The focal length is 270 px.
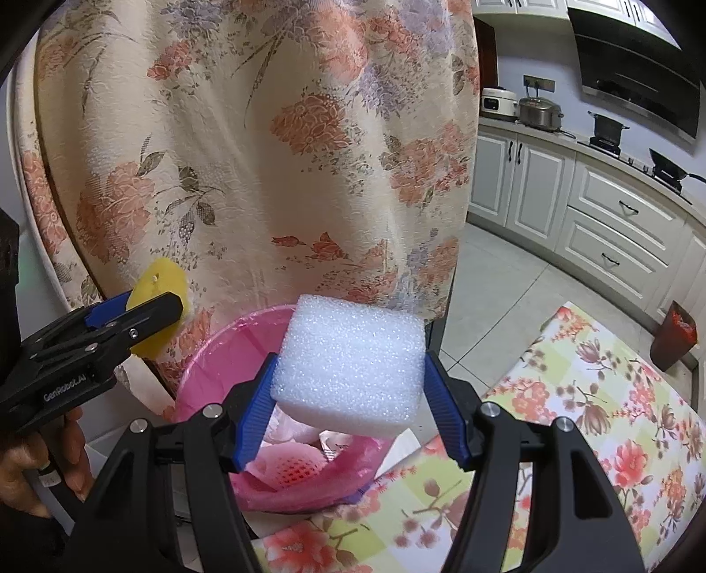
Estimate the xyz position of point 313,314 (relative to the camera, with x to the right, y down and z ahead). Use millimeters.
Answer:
(-17, 11, 119)

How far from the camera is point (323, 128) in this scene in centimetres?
24.4

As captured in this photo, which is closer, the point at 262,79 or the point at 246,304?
the point at 262,79

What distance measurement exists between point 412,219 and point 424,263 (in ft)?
0.358

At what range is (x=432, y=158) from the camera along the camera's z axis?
0.385 metres

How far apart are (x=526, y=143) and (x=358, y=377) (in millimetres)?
1677

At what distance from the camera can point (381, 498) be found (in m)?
0.212

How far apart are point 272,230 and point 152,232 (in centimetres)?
14.9

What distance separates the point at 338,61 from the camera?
206 mm

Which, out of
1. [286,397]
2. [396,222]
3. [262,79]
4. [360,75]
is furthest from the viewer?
[396,222]

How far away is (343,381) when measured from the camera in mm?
102

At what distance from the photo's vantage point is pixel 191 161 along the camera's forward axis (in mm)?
220

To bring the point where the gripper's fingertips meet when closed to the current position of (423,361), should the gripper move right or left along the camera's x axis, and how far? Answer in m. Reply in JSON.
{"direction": "right", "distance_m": 0.030}

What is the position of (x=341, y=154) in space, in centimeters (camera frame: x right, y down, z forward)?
(-1.0, -14.5, 26.5)

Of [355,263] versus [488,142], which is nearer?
[355,263]

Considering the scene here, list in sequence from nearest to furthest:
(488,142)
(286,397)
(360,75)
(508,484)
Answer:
(508,484) → (286,397) → (360,75) → (488,142)

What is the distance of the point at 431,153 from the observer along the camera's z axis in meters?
0.378

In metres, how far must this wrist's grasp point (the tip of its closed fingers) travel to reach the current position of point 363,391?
0.029

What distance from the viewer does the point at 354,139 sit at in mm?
264

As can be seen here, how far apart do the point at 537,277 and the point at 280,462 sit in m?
1.589

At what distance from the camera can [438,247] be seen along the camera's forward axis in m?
0.512

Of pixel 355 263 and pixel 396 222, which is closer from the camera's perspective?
pixel 355 263

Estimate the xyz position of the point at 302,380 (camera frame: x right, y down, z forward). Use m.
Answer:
(-0.019, 0.035, 0.102)

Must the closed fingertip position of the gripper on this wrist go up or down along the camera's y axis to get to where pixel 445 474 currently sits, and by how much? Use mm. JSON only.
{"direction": "down", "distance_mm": 154}

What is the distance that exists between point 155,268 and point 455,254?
1.794 feet

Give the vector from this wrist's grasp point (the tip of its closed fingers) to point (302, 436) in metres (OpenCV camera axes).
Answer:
(-0.067, 0.157, 0.191)

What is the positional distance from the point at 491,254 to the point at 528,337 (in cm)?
66.7
